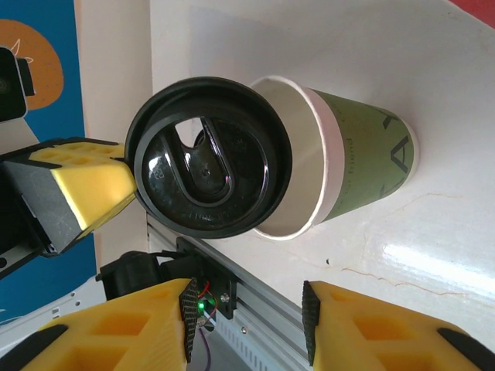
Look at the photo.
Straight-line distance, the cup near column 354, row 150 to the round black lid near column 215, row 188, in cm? 7.1 centimetres
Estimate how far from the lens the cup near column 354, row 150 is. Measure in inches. 5.8 inches
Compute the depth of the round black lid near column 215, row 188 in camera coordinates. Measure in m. 0.153 metres
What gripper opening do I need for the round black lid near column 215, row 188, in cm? 7.9 centimetres
